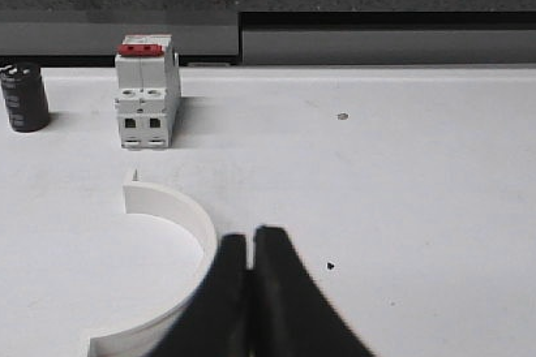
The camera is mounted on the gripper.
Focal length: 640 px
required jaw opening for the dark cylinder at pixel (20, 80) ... 2.8 centimetres
